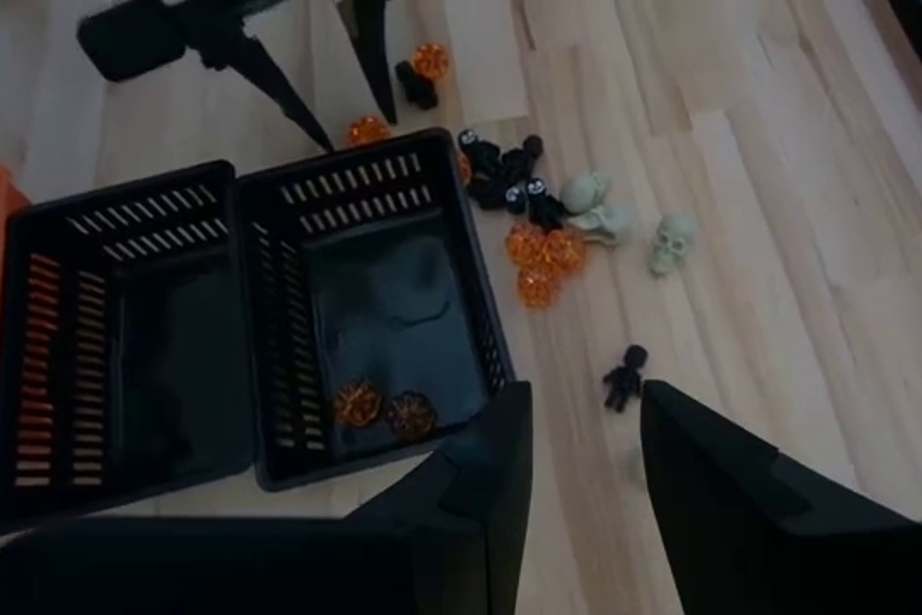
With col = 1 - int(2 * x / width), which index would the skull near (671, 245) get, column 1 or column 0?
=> column 0
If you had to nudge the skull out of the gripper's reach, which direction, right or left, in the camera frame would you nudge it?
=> right
